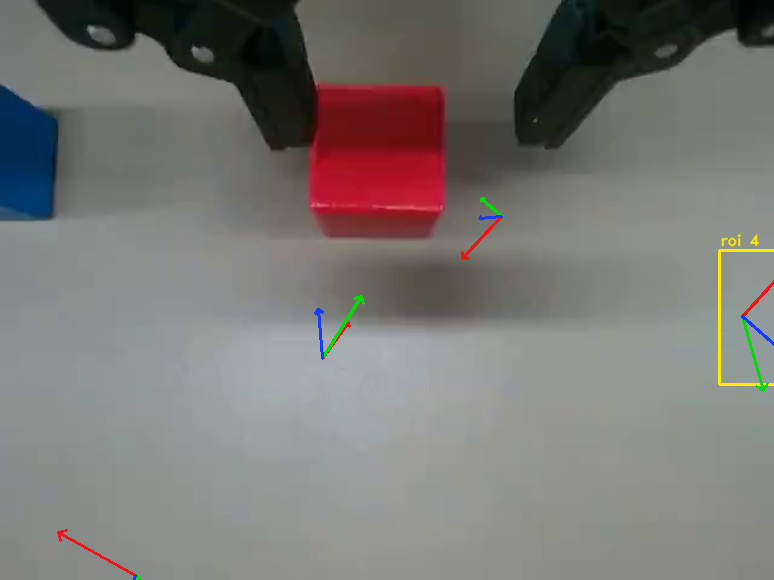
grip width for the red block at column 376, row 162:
49 mm
